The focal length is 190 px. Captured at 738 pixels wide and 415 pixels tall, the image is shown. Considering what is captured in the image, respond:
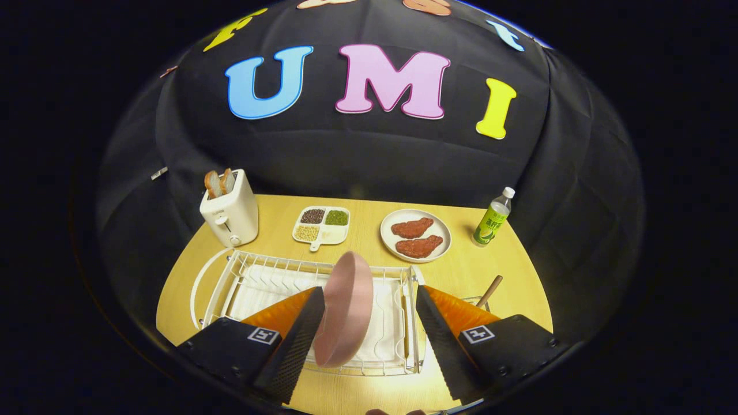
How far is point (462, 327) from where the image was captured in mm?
76

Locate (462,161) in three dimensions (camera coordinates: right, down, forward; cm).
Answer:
(34.0, -24.0, 64.8)

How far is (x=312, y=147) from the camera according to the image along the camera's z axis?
1.882 feet

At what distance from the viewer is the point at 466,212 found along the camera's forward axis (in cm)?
62.9

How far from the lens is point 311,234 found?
0.489 meters

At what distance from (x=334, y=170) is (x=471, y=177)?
0.555 meters

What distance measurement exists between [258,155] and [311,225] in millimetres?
376

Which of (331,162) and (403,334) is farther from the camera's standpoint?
(331,162)

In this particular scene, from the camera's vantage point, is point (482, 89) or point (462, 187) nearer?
point (482, 89)

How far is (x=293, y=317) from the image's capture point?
3.58 inches

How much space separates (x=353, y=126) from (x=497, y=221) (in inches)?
20.76

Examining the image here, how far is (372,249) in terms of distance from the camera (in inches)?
18.87

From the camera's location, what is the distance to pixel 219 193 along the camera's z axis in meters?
0.387

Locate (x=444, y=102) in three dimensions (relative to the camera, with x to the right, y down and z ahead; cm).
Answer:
(23.3, -42.6, 48.3)

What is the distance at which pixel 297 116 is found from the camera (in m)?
0.489

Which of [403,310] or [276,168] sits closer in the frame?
[403,310]

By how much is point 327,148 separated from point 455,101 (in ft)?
1.572

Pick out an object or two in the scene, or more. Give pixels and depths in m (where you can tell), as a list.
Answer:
- wooden handle (490, 290): 0.253 m
- white dish rack (230, 276)
- pink plate (346, 308)
